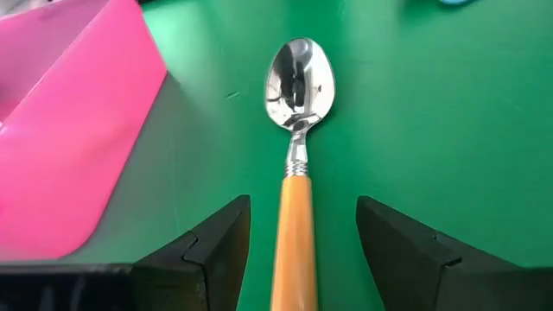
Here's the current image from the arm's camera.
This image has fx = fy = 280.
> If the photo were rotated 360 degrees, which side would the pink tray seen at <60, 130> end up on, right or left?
left
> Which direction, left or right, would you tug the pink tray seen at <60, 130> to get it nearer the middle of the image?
right
